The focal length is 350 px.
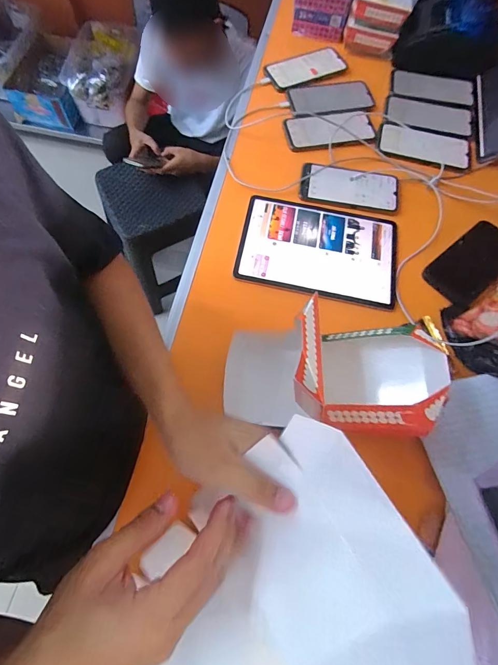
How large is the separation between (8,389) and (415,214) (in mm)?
621

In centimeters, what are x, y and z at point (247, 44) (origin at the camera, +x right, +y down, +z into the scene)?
(-0.7, -84.8, 91.0)

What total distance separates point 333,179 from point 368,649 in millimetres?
585

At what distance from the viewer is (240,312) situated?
1.767 feet

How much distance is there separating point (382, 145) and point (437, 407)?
517 millimetres

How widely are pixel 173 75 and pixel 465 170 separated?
83.3 centimetres

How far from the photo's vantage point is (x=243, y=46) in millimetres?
913

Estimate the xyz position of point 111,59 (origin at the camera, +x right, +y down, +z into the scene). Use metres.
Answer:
(-0.541, -1.080, 1.193)

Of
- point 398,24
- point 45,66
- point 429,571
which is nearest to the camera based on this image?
point 429,571

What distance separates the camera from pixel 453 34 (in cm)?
62.5

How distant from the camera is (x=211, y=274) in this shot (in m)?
0.545

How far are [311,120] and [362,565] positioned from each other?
0.685 metres

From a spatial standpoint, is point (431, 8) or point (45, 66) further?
point (45, 66)

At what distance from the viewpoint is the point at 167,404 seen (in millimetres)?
303

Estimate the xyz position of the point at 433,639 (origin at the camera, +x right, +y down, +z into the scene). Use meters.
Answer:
(0.098, 0.161, 0.223)

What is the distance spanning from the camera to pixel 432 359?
14.55 inches

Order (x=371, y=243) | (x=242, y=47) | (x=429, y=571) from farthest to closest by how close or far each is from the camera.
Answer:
1. (x=242, y=47)
2. (x=371, y=243)
3. (x=429, y=571)

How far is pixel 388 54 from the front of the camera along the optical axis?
69.1 centimetres

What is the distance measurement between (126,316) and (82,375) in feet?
0.560

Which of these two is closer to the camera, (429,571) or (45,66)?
(429,571)

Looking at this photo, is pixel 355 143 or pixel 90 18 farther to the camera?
pixel 90 18

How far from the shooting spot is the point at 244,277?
0.544 metres

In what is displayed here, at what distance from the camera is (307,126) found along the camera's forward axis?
0.633m
